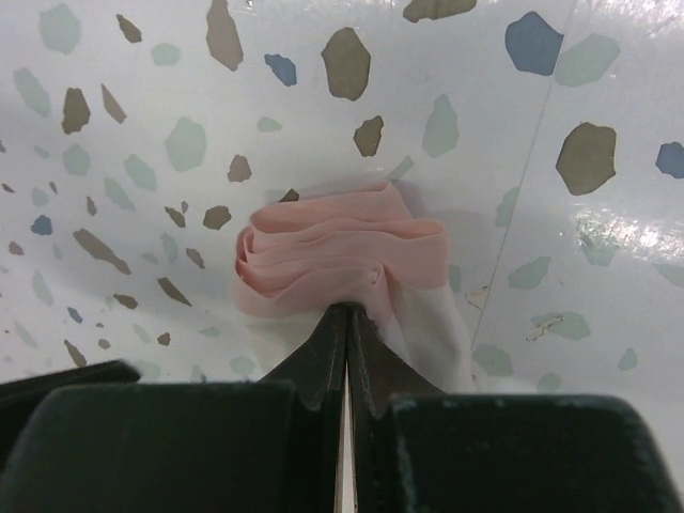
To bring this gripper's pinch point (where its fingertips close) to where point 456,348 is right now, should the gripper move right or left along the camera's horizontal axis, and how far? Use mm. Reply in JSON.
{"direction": "right", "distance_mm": 38}

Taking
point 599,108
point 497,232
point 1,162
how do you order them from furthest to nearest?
point 1,162
point 497,232
point 599,108

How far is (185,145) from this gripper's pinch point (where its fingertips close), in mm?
83

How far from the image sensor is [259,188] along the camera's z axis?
147 mm

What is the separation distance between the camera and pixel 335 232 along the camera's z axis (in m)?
0.133

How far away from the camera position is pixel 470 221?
12.9 cm

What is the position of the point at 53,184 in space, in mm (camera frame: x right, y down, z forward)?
(-128, -34, 179)

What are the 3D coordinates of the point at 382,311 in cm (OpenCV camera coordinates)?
(1.0, 1.6, 13.7)

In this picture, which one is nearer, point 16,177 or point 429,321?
point 429,321

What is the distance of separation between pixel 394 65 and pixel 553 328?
95 mm

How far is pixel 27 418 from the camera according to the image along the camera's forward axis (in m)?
0.118

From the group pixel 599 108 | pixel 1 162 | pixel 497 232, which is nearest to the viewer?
pixel 599 108

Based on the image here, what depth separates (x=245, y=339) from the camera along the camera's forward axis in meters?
0.182

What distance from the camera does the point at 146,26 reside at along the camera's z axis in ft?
0.440

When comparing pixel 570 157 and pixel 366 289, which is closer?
pixel 570 157

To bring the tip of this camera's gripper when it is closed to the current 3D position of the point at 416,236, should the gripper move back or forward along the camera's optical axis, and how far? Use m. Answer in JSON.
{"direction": "back", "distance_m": 0.022}

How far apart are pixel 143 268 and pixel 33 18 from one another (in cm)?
9.8

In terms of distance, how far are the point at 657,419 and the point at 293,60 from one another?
0.164 meters

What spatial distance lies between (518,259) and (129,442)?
0.120 m

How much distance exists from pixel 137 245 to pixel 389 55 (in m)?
0.130

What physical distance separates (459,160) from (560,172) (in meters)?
0.028

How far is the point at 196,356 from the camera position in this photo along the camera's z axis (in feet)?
0.652

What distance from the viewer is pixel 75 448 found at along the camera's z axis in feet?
0.101

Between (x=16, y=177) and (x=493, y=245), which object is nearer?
(x=493, y=245)

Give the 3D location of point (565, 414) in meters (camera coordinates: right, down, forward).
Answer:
(0.017, 0.012, 0.032)

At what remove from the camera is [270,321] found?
15.1 cm

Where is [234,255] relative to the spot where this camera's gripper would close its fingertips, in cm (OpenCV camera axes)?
(-4.4, -2.1, 1.5)
